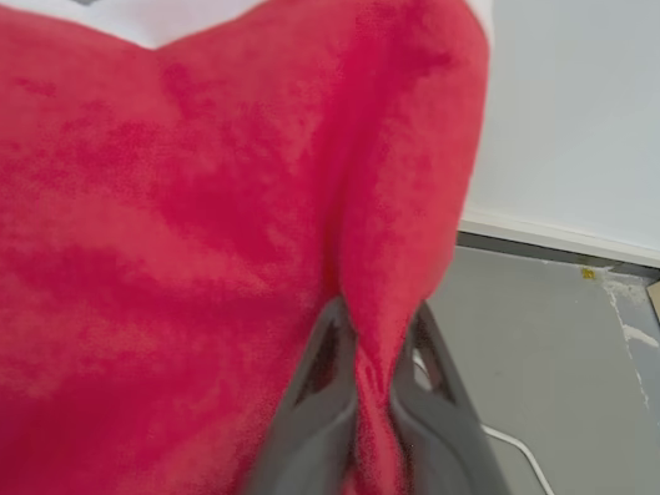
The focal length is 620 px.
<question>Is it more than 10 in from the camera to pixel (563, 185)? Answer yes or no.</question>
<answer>Yes</answer>
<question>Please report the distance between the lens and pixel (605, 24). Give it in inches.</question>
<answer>16.8 in</answer>
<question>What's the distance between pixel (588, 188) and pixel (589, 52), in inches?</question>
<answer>7.1 in</answer>
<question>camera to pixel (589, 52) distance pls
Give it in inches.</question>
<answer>17.6 in</answer>
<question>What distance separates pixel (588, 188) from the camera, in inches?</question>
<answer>23.3 in</answer>
